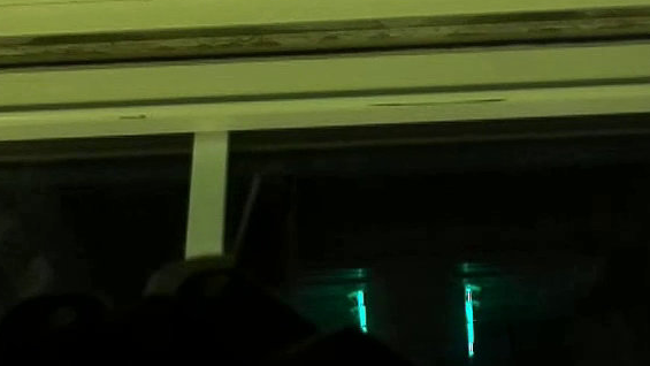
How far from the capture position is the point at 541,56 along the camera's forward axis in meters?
0.383

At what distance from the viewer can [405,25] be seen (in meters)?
0.389

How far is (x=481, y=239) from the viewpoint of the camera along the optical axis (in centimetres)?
37.4

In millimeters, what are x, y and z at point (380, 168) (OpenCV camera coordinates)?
(26, -7, 391)

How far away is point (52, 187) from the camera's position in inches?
15.66

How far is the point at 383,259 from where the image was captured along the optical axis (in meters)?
0.374

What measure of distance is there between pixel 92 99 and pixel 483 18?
7.30 inches

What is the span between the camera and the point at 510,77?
381 millimetres

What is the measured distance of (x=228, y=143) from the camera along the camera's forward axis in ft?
1.287

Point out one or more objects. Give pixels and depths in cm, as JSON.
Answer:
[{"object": "slim cream bottom rail", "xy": [353, 38], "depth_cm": 39.4}, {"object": "narrow dark strip", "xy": [307, 38], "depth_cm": 39.5}]

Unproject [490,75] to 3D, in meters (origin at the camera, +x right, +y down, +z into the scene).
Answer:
(0.076, -0.049, 0.382)

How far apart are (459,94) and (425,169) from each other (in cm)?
3.8

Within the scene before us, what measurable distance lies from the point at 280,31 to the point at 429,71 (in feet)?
0.240

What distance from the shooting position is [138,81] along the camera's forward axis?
0.393m

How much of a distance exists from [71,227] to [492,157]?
0.639 ft
